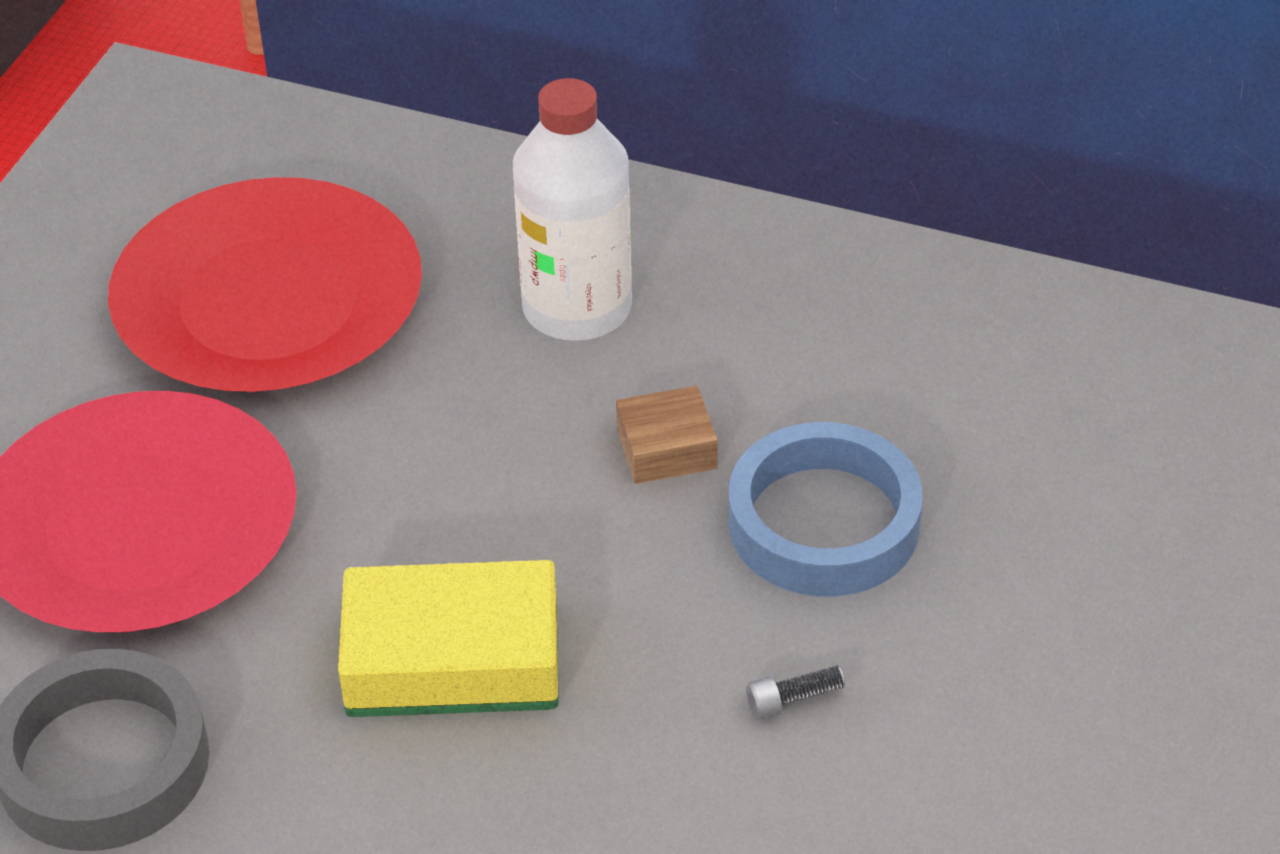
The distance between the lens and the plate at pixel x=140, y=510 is 1.3 meters.
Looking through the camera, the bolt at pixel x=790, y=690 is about 1.2 meters away.
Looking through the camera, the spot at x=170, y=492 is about 1.4 meters away.
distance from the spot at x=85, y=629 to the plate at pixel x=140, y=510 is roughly 0.1 meters
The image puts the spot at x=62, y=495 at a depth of 1.4 meters.
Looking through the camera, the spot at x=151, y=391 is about 1.4 meters away.
